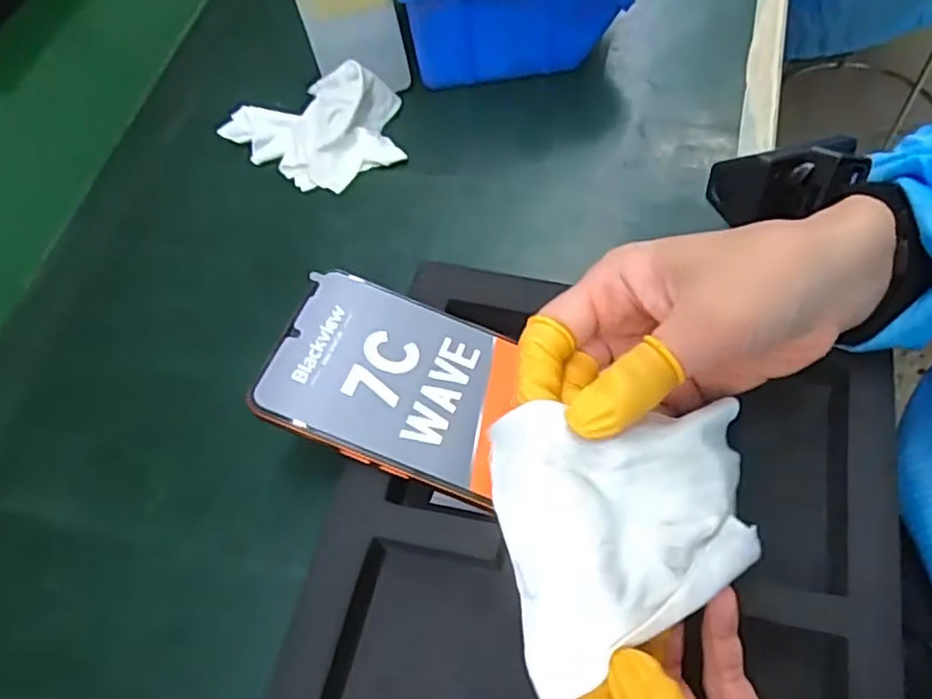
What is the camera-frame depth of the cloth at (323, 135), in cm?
38.4
